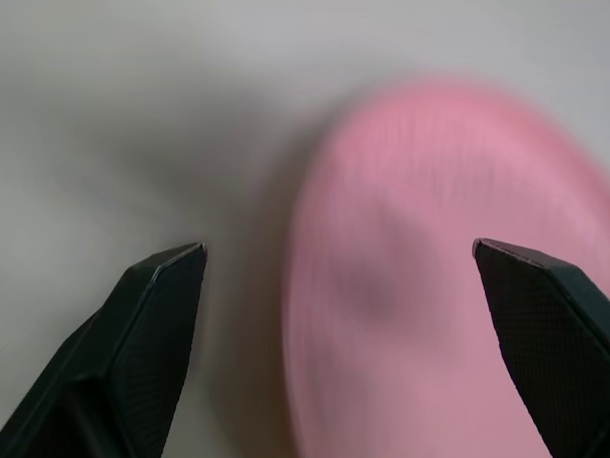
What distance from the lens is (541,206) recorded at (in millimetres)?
183

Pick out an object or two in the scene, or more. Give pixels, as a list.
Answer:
- pink plate (436, 285)

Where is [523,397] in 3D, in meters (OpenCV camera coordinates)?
(0.044, 0.034, 0.079)

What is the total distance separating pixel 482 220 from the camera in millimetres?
163

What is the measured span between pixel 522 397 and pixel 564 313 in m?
0.023

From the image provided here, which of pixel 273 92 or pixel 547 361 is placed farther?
pixel 273 92

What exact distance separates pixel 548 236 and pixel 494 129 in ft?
0.178

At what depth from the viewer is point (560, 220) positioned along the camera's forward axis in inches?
7.30

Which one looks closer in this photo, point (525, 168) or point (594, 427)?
point (594, 427)

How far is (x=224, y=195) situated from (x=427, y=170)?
8.3 centimetres

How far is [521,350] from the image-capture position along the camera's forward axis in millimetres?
80

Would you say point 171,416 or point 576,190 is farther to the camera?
point 576,190

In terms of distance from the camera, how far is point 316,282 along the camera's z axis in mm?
115

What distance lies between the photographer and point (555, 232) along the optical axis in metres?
0.182

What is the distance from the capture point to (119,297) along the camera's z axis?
0.067 metres

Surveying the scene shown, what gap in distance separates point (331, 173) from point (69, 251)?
0.080 metres

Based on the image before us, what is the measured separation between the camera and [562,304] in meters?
0.068

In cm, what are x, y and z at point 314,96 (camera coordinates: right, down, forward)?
(0.3, -4.7, 14.1)
